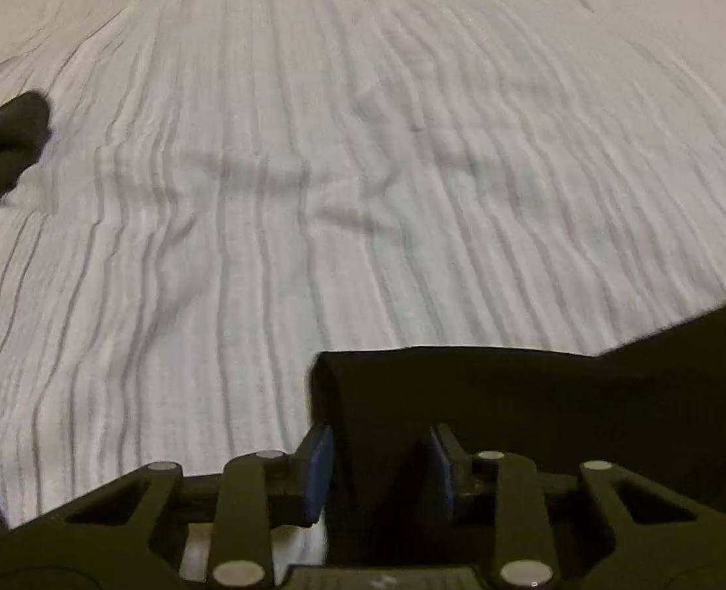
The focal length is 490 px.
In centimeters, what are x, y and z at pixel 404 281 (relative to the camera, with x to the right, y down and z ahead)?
(1.7, -0.6, 21.0)

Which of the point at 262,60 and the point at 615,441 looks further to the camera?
the point at 262,60

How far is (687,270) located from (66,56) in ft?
1.564

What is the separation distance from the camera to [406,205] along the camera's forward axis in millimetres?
240

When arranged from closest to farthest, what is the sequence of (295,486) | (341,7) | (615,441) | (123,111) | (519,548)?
(519,548), (295,486), (615,441), (123,111), (341,7)

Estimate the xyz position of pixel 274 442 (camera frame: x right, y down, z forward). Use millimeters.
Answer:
(-31, 50, 162)

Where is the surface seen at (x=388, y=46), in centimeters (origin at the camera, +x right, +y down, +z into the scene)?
(1.7, -18.9, 33.9)

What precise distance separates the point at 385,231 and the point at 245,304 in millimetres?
74

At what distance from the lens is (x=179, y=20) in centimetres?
35.8

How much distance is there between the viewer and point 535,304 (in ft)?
0.688

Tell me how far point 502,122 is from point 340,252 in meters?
0.153

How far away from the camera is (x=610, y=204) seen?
257mm

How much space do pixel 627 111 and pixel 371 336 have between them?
29.2 centimetres

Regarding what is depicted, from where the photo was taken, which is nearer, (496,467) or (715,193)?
(496,467)

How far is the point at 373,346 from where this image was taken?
18.7 centimetres

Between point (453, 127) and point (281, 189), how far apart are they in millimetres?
114

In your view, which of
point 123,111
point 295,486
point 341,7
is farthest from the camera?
point 341,7

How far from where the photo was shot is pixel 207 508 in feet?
0.287

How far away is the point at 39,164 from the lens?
23.4cm

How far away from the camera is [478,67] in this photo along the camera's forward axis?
332 mm

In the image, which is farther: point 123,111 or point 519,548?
point 123,111

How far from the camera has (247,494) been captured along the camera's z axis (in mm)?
84
